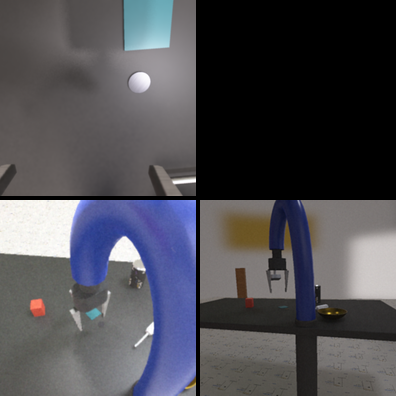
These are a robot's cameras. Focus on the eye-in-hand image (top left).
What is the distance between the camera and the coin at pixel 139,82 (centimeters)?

Around 17.0 centimeters.

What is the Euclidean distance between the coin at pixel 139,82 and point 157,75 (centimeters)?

My estimate is 2.3 centimeters.

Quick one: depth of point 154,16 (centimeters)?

14.4 centimeters from the camera.

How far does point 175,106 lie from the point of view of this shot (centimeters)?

Roughly 18.1 centimeters from the viewpoint.

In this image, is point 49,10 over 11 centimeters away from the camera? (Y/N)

Y

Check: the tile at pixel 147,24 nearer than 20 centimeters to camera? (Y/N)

Y

